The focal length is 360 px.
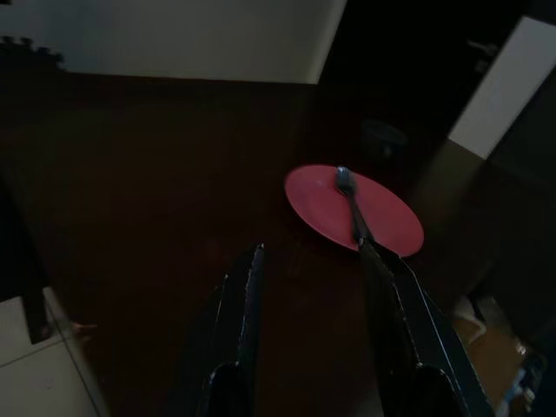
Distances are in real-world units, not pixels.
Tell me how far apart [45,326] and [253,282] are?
104.4 cm

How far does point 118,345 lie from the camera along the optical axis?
0.279 meters

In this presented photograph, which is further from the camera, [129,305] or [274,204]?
[274,204]

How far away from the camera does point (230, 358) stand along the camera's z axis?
65 millimetres

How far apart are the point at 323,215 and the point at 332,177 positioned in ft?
0.328

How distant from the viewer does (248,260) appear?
3.80 inches

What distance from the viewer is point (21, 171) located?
15.81 inches

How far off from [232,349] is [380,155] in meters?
0.637

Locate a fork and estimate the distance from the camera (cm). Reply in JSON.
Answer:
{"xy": [352, 204], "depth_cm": 53.5}

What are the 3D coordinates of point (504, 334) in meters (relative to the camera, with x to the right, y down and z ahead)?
(0.692, 0.394, 1.094)

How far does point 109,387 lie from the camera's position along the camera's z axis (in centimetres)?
25.4

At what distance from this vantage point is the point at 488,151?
1051mm

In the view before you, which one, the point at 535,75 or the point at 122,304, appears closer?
the point at 122,304

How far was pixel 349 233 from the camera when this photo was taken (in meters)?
0.484

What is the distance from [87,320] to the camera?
0.287 m

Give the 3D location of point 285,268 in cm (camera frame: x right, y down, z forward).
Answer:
(0.5, 6.9, 39.8)

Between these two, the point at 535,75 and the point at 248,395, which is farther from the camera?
the point at 535,75

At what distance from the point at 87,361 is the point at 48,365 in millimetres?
803
